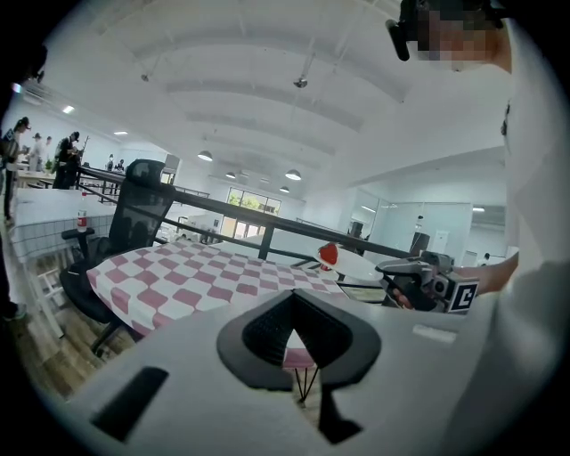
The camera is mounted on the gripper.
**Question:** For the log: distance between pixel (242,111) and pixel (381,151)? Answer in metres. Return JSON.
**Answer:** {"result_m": 3.93}

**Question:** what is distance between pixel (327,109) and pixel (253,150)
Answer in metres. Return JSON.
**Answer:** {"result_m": 3.19}

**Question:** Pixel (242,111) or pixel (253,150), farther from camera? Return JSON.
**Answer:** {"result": "pixel (253,150)"}

